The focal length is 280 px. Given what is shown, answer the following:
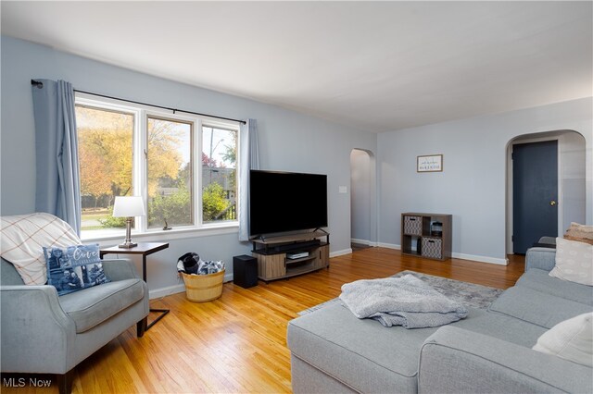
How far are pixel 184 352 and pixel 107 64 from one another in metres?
2.84

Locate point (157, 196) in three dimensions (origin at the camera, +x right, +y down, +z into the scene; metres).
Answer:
(-1.63, -0.01, 3.34)

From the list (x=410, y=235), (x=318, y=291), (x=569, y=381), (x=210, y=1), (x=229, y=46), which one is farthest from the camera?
(x=410, y=235)

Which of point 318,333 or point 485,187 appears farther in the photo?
point 485,187

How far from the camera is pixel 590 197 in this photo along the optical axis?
3965mm

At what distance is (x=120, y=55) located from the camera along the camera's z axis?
8.83 feet

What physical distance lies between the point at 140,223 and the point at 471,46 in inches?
148

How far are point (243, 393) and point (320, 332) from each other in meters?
0.68

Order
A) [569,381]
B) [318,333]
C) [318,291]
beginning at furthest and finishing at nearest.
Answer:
[318,291], [318,333], [569,381]

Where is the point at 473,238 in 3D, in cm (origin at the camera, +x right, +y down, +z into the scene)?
(311, 72, 497)

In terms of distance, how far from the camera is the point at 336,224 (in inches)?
208

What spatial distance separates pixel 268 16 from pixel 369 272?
3550 millimetres

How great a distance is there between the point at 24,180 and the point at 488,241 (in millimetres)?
6149

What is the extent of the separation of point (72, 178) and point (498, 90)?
4.88m

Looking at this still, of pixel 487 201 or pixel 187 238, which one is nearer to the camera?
pixel 187 238

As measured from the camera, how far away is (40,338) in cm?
162

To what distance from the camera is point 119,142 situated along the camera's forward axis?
309 centimetres

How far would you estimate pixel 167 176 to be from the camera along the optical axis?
11.2 feet

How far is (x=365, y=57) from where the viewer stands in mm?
2750

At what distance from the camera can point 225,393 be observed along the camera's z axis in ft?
5.53

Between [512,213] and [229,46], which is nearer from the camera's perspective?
[229,46]

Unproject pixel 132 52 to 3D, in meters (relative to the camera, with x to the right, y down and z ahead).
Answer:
(-1.52, -1.35, 2.64)

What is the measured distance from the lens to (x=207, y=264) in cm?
327
